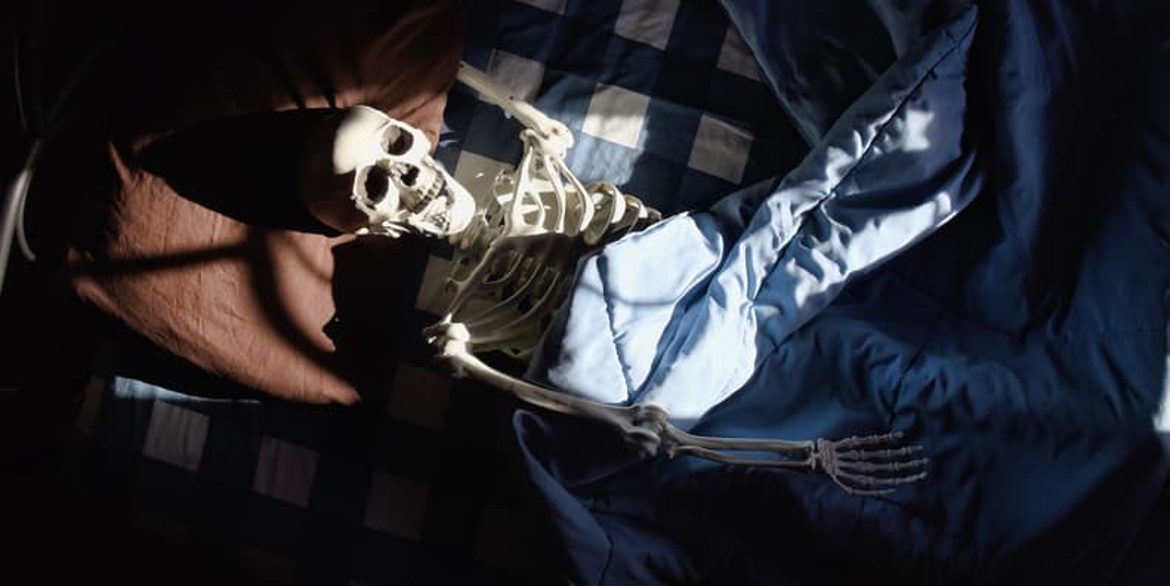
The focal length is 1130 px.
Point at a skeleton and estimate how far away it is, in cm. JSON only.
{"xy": [542, 273], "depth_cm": 145.5}
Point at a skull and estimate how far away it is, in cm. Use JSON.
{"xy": [382, 178], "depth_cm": 123.7}
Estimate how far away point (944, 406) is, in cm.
141.9
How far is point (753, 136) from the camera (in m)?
1.676
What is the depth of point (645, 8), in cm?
171.9
